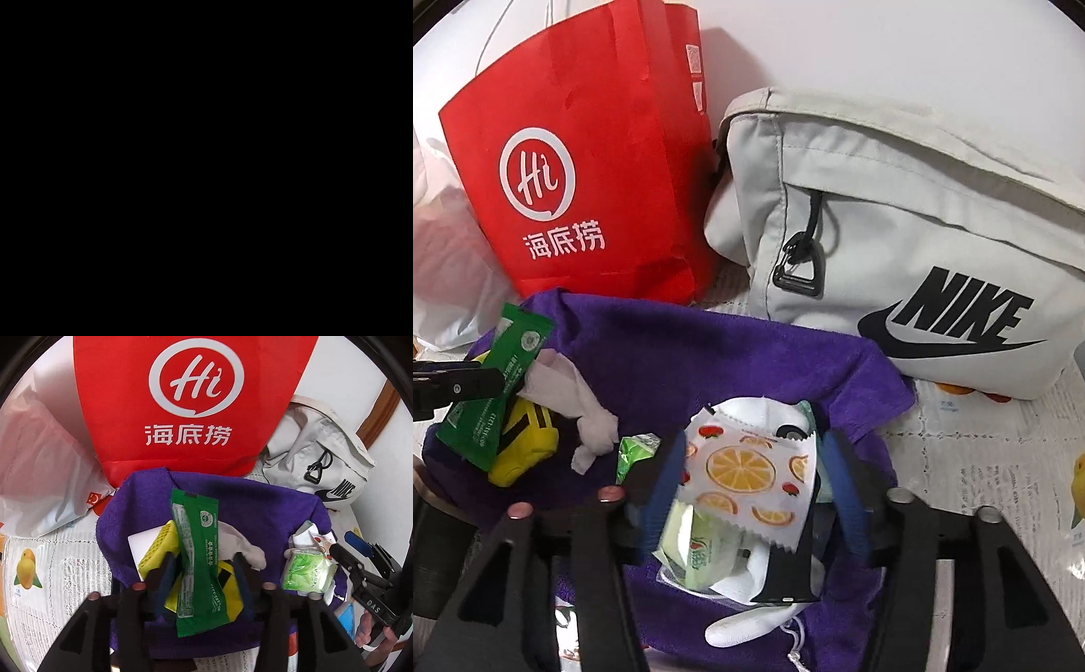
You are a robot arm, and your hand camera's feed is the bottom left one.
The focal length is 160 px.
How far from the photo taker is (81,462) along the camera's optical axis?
5.80 inches

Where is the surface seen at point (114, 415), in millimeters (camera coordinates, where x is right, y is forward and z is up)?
(-87, 113, 97)

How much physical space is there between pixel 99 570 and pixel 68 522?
0.294ft

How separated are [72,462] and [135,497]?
98 millimetres

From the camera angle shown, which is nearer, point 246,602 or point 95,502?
point 246,602

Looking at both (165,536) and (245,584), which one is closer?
(245,584)

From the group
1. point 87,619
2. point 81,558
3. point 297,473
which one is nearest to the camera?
point 87,619

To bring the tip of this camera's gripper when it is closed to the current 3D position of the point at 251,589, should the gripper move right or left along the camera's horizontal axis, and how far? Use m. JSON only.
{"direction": "right", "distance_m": 0.025}

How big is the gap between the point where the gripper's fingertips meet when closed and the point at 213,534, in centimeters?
2.1

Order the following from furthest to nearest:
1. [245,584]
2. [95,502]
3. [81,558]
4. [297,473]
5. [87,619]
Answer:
1. [297,473]
2. [95,502]
3. [81,558]
4. [245,584]
5. [87,619]

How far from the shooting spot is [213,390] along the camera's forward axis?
0.372ft

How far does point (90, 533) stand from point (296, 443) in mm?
320

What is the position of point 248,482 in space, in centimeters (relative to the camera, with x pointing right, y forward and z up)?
(6.4, 21.9, 4.7)

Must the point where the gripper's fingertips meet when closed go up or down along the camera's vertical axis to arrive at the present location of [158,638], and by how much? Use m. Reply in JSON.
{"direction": "down", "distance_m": 0.088}

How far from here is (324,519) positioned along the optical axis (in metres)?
0.230

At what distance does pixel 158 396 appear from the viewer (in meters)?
0.108

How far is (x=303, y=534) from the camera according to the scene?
19.3 cm

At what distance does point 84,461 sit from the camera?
6.08 inches

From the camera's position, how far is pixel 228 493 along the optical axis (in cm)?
22.2

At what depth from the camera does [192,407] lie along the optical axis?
0.127 meters

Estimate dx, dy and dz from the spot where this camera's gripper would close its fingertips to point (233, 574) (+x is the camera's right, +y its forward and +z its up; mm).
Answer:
(30, 23, -26)

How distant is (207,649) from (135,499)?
183mm

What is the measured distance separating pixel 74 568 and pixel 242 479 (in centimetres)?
26.0

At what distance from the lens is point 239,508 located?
22.9cm

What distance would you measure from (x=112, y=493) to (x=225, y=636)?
23.8 centimetres

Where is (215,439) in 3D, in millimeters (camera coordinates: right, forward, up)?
(13, 169, 89)

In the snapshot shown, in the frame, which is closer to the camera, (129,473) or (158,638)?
(158,638)
